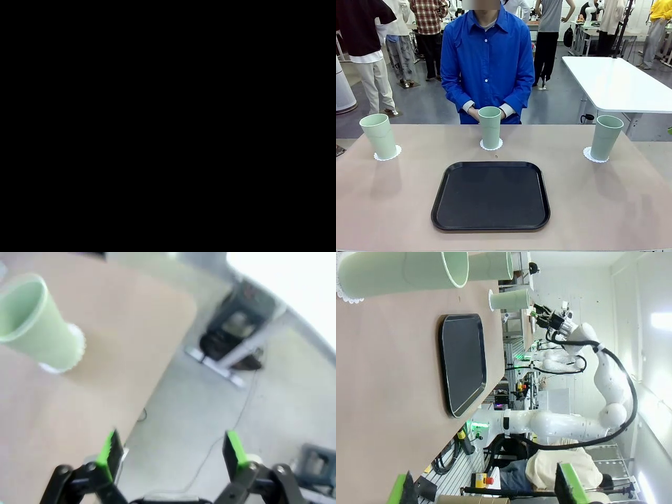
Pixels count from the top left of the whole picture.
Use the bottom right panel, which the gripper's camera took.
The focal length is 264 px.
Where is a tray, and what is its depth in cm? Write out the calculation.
Position in the image: (463, 364)
Edge pixels: (458, 314), (467, 408)
Span in the image = √((467 − 458)² + (408 − 314)²) = 94 px
True span ≈ 26.1 cm
Depth = focal length × true span ÷ span in the image = 264 × 26.1 ÷ 94 = 73.3 cm
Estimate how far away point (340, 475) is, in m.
0.30
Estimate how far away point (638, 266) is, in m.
3.38
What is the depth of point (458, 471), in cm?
106.3
